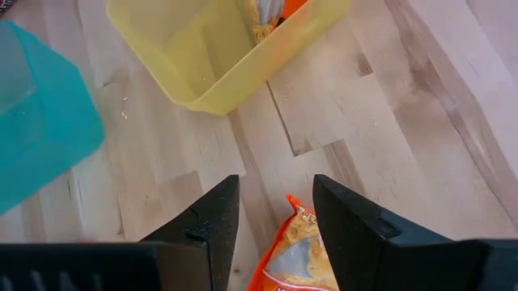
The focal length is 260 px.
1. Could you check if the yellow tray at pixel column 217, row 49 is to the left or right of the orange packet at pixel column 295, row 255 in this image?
left
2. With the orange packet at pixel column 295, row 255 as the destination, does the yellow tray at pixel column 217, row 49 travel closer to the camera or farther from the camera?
closer
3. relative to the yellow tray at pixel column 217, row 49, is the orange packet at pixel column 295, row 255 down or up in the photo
down
